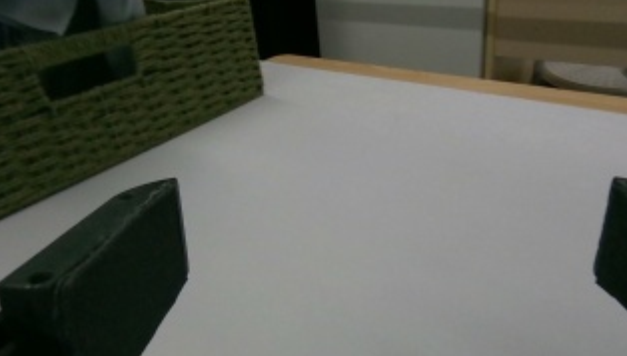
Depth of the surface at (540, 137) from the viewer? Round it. The surface at (540, 137) sits about 36 centimetres away.
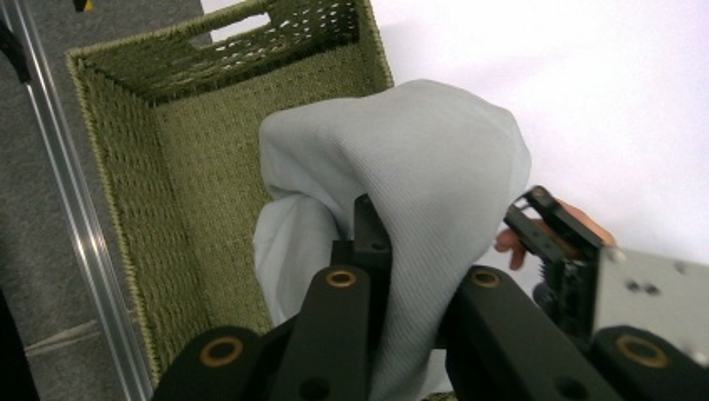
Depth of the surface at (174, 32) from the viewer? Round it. The surface at (174, 32) sits about 31 centimetres away.
